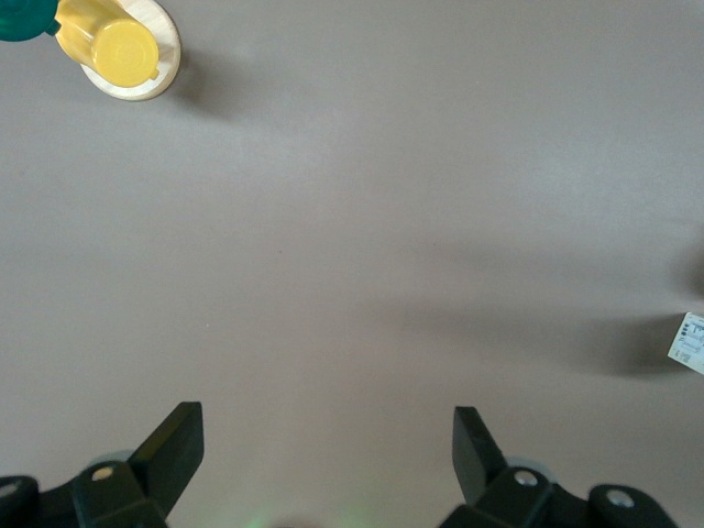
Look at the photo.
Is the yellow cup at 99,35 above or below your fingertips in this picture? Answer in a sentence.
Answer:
In the picture, the yellow cup at 99,35 is above the fingertips.
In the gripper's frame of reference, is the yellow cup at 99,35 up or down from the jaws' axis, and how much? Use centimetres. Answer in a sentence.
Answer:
The up/down offset of the yellow cup at 99,35 from the tool axis, in the tool frame, is 26.0 cm up.
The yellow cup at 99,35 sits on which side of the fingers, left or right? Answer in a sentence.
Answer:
Measured against the claw, the yellow cup at 99,35 lies left.
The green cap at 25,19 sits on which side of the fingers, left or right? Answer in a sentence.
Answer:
Measured against the claw, the green cap at 25,19 lies left.
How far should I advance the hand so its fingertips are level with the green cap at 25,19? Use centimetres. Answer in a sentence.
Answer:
Along where the gripper points, the separation between its tips and the green cap at 25,19 is 16.4 cm.
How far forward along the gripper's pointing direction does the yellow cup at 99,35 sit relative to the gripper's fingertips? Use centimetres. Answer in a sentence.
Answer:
The along-axis distance from the fingertips to the yellow cup at 99,35 works out to 25.6 cm.
